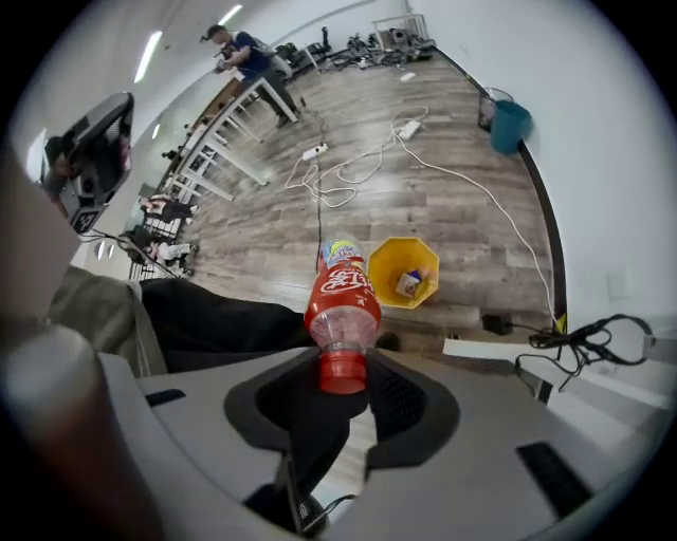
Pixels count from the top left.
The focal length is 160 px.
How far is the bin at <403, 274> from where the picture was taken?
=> Approx. 76.9 centimetres
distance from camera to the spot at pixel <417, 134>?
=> Approx. 90.8 centimetres
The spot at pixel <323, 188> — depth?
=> Approx. 113.8 centimetres
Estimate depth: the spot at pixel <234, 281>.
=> Approx. 138.1 centimetres
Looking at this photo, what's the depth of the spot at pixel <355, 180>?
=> Approx. 102.9 centimetres
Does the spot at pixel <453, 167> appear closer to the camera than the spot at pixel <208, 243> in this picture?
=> Yes
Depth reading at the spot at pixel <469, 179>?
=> Approx. 71.0 centimetres
